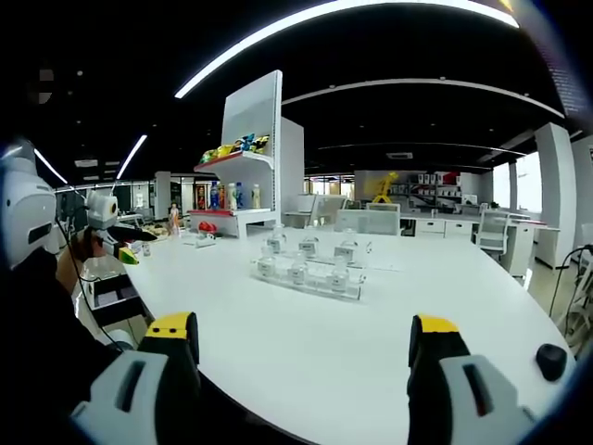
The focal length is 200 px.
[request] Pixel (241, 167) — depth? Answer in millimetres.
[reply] Roughly 1388 millimetres from the viewpoint.
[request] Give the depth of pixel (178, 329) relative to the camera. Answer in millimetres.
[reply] I'd say 78 millimetres.
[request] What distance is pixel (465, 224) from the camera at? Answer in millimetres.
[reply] It's 1811 millimetres away.
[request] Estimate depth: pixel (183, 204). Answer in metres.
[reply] About 6.128 metres from the camera.
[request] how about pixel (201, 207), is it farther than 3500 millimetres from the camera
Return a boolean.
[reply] False
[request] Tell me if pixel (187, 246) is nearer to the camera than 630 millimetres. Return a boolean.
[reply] False
